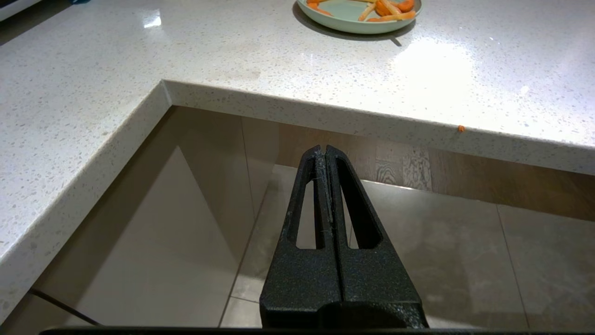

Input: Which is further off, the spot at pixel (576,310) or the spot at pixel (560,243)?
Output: the spot at pixel (560,243)
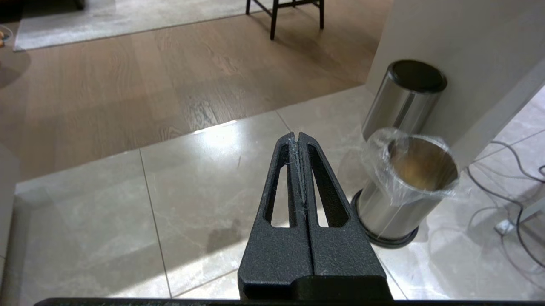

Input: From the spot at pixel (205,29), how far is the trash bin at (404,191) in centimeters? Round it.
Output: 170 centimeters
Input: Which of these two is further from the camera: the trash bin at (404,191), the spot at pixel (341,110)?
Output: the spot at pixel (341,110)
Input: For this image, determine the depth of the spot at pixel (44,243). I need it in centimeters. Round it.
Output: 85 centimeters
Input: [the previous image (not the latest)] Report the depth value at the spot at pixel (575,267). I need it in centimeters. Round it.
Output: 114 centimeters
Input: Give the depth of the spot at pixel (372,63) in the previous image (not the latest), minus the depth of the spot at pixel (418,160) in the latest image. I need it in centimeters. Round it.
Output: -44 centimeters
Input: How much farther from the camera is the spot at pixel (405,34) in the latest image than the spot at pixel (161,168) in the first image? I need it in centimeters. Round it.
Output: 71 centimeters
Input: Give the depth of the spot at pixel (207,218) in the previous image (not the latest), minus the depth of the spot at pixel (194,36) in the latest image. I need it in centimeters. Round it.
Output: -115 centimeters
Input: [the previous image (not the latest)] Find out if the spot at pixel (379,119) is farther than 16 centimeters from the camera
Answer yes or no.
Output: yes
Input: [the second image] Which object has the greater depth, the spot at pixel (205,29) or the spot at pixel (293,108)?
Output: the spot at pixel (205,29)
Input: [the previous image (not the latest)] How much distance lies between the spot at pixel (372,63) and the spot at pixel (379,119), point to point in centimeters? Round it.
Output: 10 centimeters
